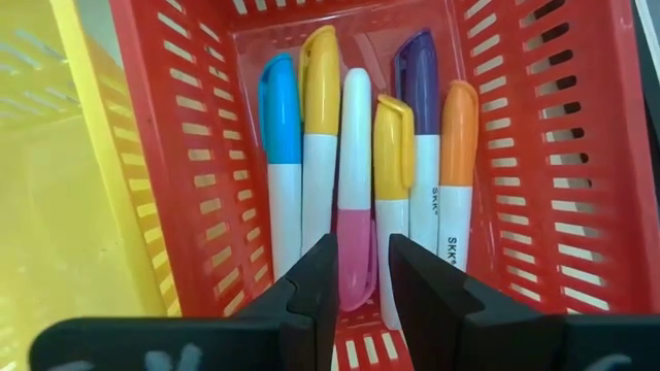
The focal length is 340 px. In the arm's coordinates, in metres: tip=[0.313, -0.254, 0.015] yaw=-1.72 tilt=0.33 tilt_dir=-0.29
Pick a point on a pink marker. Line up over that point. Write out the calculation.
Pink marker: pixel (355, 186)
Going straight down, the gripper lands at: (359, 237)
Offset right in the image ≈ -0.002 m
Offset up in the image ≈ 0.019 m
Image right, in the arm's axes = (cos(yaw), sin(yaw)) = (cos(-1.72), sin(-1.72)) = (-0.149, -0.989)
Image up, in the arm's axes = (-sin(yaw), cos(yaw)) = (0.989, -0.149)
Move = offset right × image right + offset up × image up = -0.002 × (-0.149, -0.989) + 0.019 × (0.989, -0.149) = (0.019, -0.001) m
New position = tip + move = (0.313, -0.254) + (0.019, -0.001) = (0.332, -0.255) m
Distance to move = √(0.019² + (-0.001)²) = 0.019 m
Lined up before the move (within 0.02 m)? 0.019 < 0.02, so yes
